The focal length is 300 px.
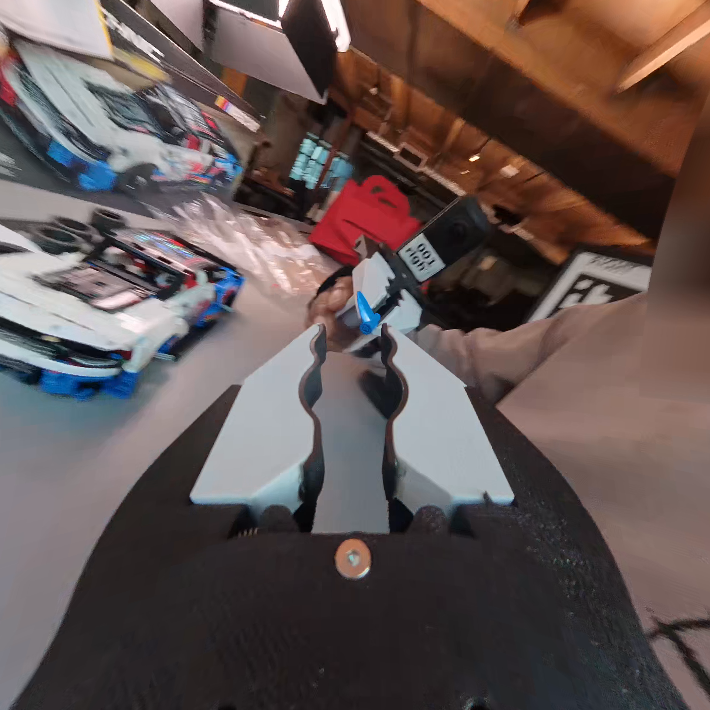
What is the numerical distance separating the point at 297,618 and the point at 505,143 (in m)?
5.176

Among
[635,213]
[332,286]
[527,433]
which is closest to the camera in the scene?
[332,286]

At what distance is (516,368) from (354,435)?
259 mm

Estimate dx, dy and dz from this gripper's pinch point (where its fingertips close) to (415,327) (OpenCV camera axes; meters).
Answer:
(0.045, -0.006, 0.070)

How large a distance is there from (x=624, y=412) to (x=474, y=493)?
0.290 metres

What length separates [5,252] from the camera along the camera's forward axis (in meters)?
0.253

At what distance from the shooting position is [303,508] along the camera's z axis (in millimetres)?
208

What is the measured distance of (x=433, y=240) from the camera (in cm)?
28.0

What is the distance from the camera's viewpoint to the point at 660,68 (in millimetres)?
2774

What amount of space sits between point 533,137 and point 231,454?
16.147 feet

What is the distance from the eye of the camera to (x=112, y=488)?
163 millimetres

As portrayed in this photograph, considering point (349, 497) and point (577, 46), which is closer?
point (349, 497)

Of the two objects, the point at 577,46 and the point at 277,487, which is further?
the point at 577,46

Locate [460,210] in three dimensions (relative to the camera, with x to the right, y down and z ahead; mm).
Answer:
(91, -125, 257)

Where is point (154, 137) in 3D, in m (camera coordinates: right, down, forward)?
(-0.325, -0.353, 0.483)

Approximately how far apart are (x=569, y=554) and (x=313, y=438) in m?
0.057

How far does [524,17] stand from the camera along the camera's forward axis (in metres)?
2.895

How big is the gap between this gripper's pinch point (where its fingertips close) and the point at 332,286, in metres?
0.130

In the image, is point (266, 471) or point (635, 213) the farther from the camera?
point (635, 213)

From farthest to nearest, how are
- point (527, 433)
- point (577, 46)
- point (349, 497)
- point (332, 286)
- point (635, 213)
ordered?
point (635, 213), point (577, 46), point (527, 433), point (332, 286), point (349, 497)

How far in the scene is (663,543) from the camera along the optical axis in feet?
0.626

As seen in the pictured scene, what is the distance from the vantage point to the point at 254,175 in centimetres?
326.3

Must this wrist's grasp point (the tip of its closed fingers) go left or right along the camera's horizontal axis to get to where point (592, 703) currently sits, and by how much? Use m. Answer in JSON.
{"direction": "right", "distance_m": 0.030}

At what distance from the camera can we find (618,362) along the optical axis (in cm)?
30.0

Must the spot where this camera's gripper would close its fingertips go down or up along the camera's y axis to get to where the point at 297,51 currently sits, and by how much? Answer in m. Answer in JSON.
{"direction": "up", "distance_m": 0.394}

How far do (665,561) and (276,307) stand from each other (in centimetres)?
51.3

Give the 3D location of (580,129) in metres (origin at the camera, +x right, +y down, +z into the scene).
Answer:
(2.431, -2.423, 3.207)
